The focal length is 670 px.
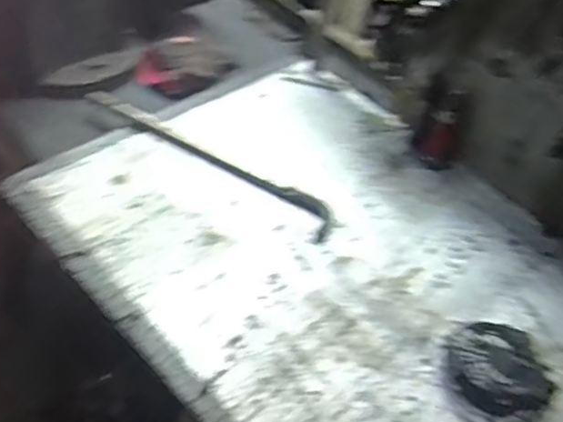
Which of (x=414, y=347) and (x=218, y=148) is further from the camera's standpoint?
(x=218, y=148)

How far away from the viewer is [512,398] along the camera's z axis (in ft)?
2.513

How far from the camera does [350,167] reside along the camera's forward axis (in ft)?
3.438

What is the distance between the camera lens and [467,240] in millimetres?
965

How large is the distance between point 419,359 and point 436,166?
1.229 feet

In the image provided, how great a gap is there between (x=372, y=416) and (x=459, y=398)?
10.5cm

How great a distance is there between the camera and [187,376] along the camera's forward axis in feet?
2.478

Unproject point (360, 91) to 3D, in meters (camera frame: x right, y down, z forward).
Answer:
(0.141, -0.214, 1.210)

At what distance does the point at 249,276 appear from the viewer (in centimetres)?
87.1

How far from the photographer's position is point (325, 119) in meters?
1.125

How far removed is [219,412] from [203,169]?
0.399 meters

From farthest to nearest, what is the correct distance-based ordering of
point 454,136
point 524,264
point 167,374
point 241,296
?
point 454,136 → point 524,264 → point 241,296 → point 167,374

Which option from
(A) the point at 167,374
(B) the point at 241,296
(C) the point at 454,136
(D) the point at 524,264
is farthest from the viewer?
(C) the point at 454,136

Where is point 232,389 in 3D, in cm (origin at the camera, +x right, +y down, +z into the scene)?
(-5.6, 20.3, 75.6)

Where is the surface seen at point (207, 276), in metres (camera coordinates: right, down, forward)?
(-0.095, 0.085, 0.858)

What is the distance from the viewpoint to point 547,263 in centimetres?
95.5

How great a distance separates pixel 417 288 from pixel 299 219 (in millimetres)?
189

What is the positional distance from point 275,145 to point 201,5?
1.662 ft

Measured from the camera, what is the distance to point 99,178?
96.6 centimetres

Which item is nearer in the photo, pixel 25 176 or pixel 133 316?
pixel 133 316

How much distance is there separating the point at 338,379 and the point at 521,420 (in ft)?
0.692

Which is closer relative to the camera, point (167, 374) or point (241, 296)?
point (167, 374)

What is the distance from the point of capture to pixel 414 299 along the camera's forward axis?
871 mm
